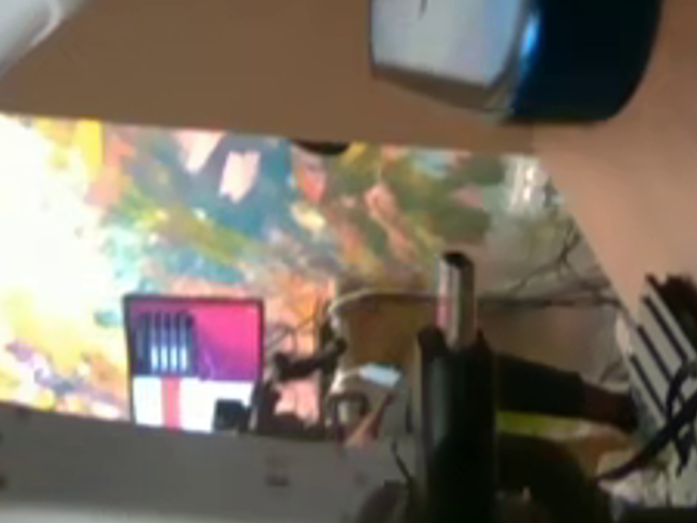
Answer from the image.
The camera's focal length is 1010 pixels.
The 3D distance between pixel (x=103, y=376) and pixel (x=224, y=57) comes to 198.5 centimeters.
Straight-line distance, pixel (x=667, y=190) to pixel (x=605, y=140): 11.5 centimeters.
In this image, the depth of pixel (x=605, y=140) is roughly 68.7 centimeters.
Between pixel (x=113, y=38) and pixel (x=212, y=289), the distance is 183.9 centimeters.
